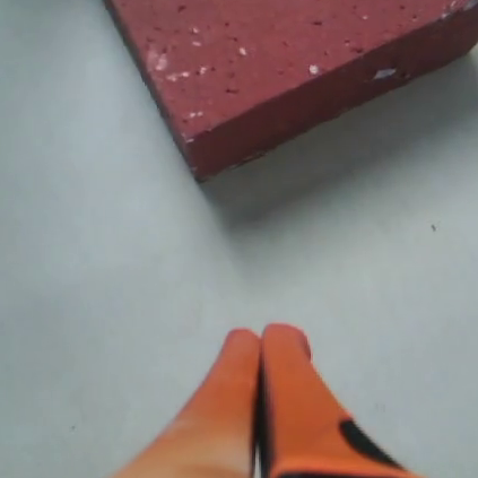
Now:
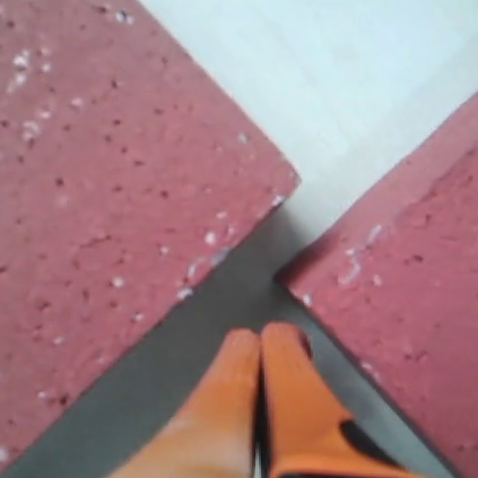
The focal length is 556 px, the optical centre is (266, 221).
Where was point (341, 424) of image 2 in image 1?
on the gripper
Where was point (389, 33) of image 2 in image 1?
out of view
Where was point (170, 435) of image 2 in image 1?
on the gripper
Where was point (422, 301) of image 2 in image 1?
out of view
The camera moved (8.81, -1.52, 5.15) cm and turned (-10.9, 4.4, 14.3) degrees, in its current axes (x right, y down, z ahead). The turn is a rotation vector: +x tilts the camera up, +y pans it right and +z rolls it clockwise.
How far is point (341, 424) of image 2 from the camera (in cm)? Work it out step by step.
Same point in image 1: it moves with the camera, so can't triangulate
Depth ≈ 8.0 cm
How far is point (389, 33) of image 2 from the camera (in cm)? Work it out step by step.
Same point in image 1: out of view, so can't triangulate
Depth ≈ 16.3 cm
